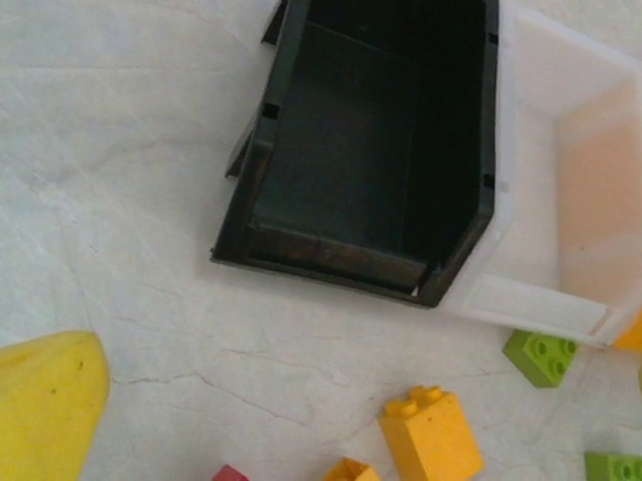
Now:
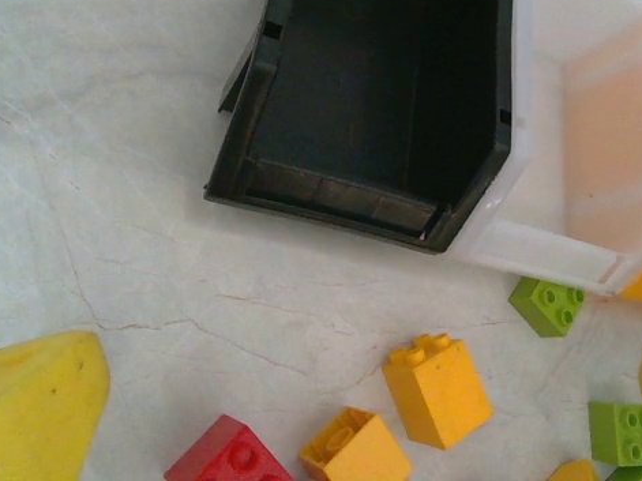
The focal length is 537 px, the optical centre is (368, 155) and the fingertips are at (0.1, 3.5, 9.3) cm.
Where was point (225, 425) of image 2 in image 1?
[228, 475]
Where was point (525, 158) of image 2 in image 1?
[509, 219]
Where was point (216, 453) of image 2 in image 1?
out of view
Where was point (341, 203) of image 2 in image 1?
[337, 263]
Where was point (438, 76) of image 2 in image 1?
[431, 138]
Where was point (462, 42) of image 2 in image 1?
[452, 108]
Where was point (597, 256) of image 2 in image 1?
[586, 309]
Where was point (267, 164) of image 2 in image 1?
[268, 229]
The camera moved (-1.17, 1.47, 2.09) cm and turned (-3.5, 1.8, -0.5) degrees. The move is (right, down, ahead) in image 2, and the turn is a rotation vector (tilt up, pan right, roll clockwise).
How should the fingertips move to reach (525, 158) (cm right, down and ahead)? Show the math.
Match in image 1: (509, 219)
Lens distortion: small
With the camera's turn undone = (509, 219) rotated by (3.5, -1.8, 0.5) degrees = (490, 187)
Shift in x = 490 - 525 = -35 px
Pixels from centre = 490 - 368 = 122 px
Depth = (focal length * move right - pixels from centre * move ahead) / shift = (537 * (-1.17) - 122 * 2.09) / (-35) = (-628.29 - 254.98) / (-35) = -883.27 / (-35) = 25.2 cm
Right of the camera = (x - centre x) * depth / focal length = (525 - 368) * 25.2 / 537 = 7.4 cm
Down from the camera = (y - centre y) * depth / focal length = (158 - 155) * 25.2 / 537 = 0.1 cm
Offset = (right, down, depth) - fingertips = (7.4, 0.1, 25.2) - (0.1, 3.5, 9.3) = (7.3, -3.4, 15.9) cm
Between the fingers? no
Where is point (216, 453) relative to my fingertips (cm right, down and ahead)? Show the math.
Match in image 1: out of view, so can't triangulate
Depth ~ 19.1 cm
Right of the camera = (x - centre x) * depth / focal length = (216 - 368) * 19.1 / 537 = -5.4 cm
Down from the camera = (y - centre y) * depth / focal length = (453 - 155) * 19.1 / 537 = 10.6 cm
Offset = (right, down, depth) - fingertips = (-5.4, 10.6, 19.1) - (0.1, 3.5, 9.3) = (-5.5, 7.1, 9.8) cm
Between the fingers? no
